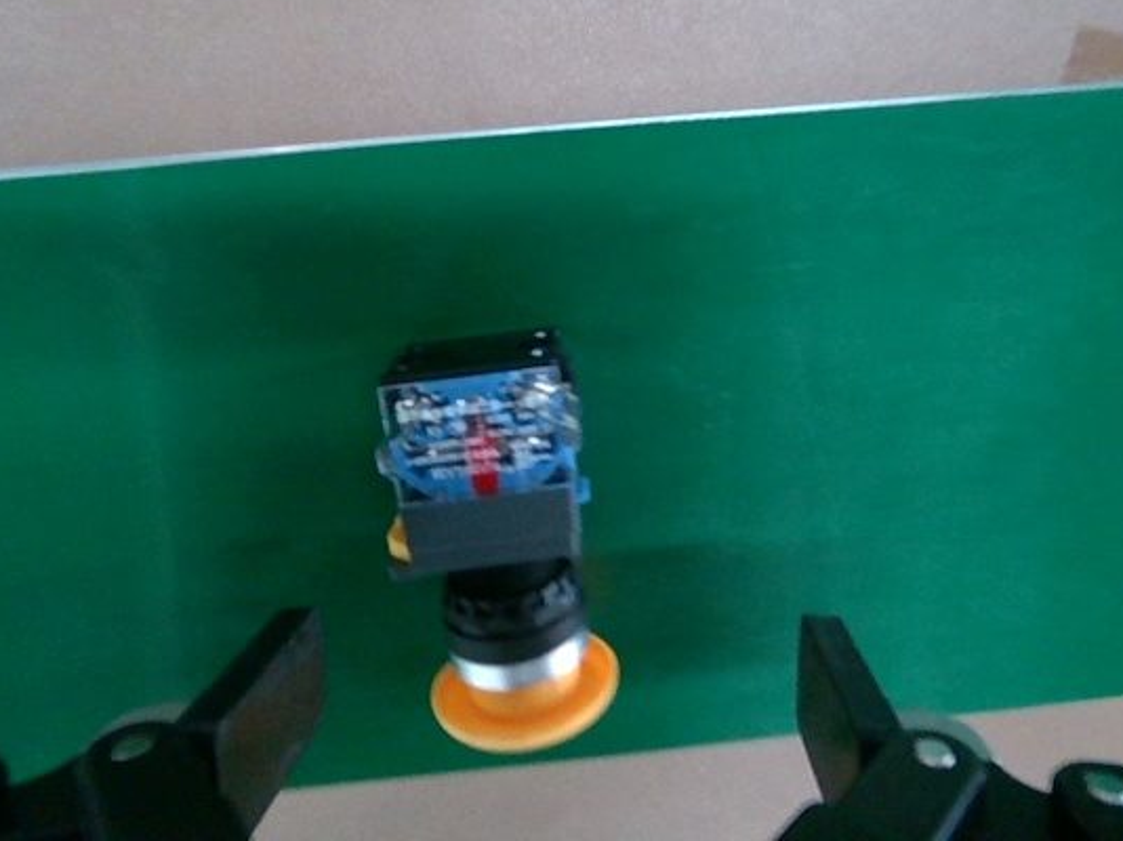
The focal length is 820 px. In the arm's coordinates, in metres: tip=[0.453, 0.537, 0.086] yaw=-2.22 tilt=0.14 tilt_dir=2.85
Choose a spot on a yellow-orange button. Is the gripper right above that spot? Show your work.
Yellow-orange button: at (526, 701)
Going straight down, the gripper lands at: (567, 635)
Offset right in the image ≈ -0.009 m
Offset up in the image ≈ -0.010 m
Image right, in the arm's axes = (cos(yaw), sin(yaw)) = (cos(-2.22), sin(-2.22)) = (-0.605, -0.797)
Image up, in the arm's axes = (-sin(yaw), cos(yaw)) = (0.797, -0.605)
Move = offset right · image right + offset up · image up = -0.009 · (-0.605, -0.797) + (-0.010) · (0.797, -0.605) = (-0.003, 0.013) m
Goal = tip + move = (0.453, 0.537) + (-0.003, 0.013) = (0.450, 0.550) m
Length of the move = √((-0.003)² + 0.013²) = 0.013 m
Lined up (within 0.02 m)? 0.013 < 0.02, so yes
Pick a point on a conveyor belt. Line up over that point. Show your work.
Conveyor belt: at (890, 379)
Going straight down, the gripper lands at: (567, 635)
Offset right in the image ≈ 0.072 m
Offset up in the image ≈ 0.046 m
Image right, in the arm's axes = (cos(yaw), sin(yaw)) = (cos(-2.22), sin(-2.22)) = (-0.605, -0.797)
Image up, in the arm's axes = (-sin(yaw), cos(yaw)) = (0.797, -0.605)
Move = offset right · image right + offset up · image up = 0.072 · (-0.605, -0.797) + 0.046 · (0.797, -0.605) = (-0.007, -0.085) m
Goal = tip + move = (0.453, 0.537) + (-0.007, -0.085) = (0.446, 0.452) m
Length of the move = √((-0.007)² + (-0.085)²) = 0.085 m
Lined up to begin with (within 0.02 m)? 0.085 ≥ 0.02, so no
